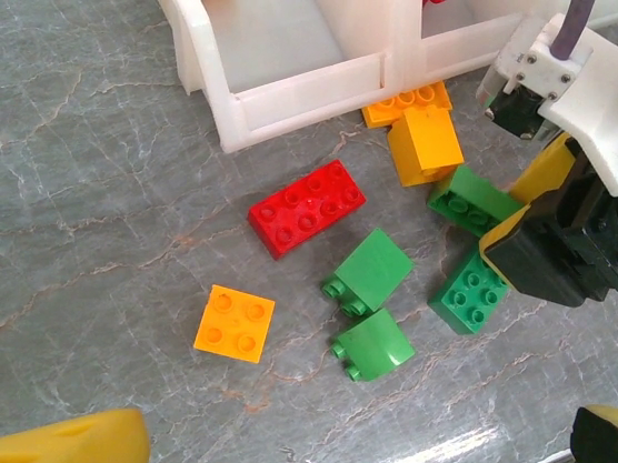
From the camera's view, which side of the orange lego @ (x=236, y=321), right or left, is farther from the gripper?
=> Left
If we keep only the pixel columns to the left of the orange lego @ (x=236, y=321)'s center, is the green brick @ (x=367, y=278)'s center kept?
=> No
